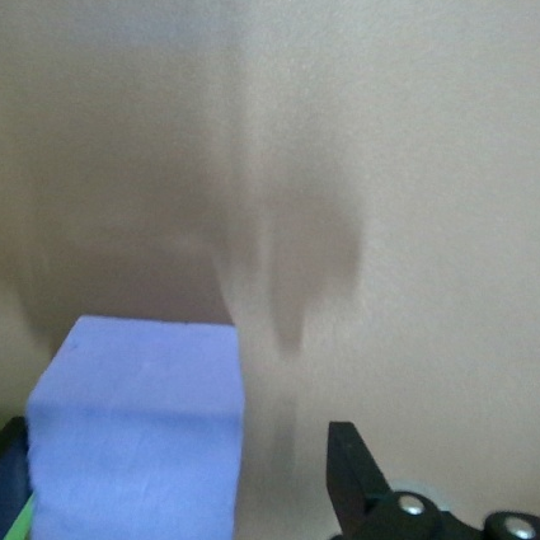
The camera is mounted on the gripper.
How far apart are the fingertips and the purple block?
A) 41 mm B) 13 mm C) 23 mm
A
